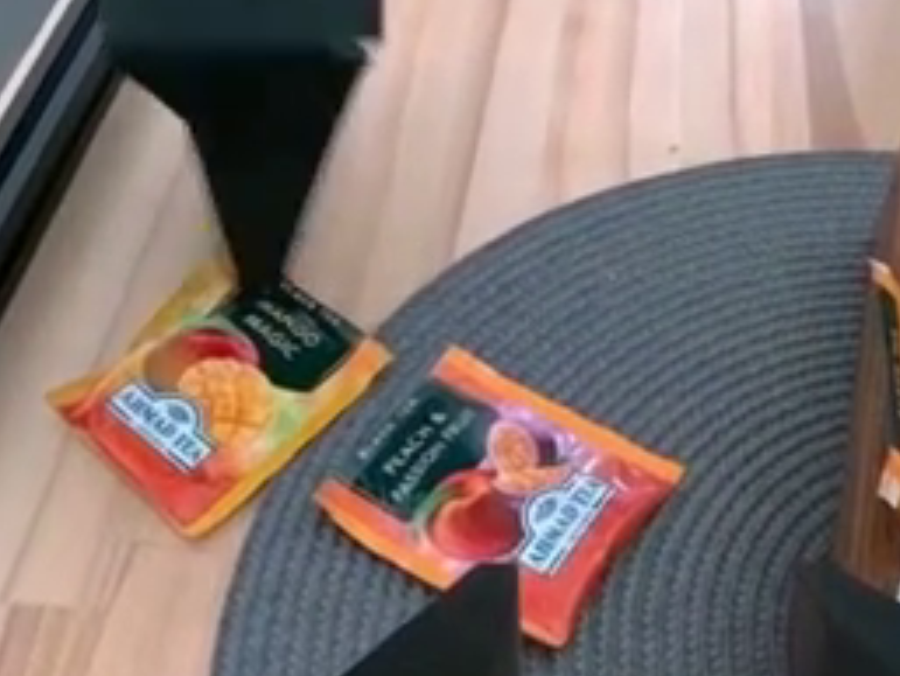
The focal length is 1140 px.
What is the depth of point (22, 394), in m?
0.32
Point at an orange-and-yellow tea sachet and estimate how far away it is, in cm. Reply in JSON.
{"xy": [246, 366], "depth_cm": 31.9}
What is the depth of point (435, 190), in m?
0.37
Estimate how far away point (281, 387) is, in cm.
31.6
